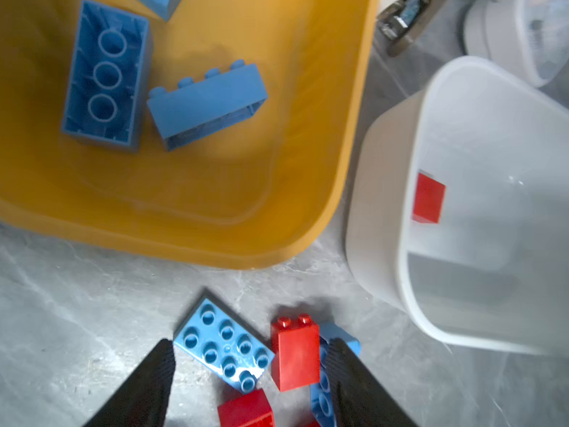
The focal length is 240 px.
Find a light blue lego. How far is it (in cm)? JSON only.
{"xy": [205, 107], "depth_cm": 13.4}
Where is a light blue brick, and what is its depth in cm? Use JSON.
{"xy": [212, 338], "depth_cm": 15.8}
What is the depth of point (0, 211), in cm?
8.2
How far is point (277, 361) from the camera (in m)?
0.169
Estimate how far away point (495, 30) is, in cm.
21.1
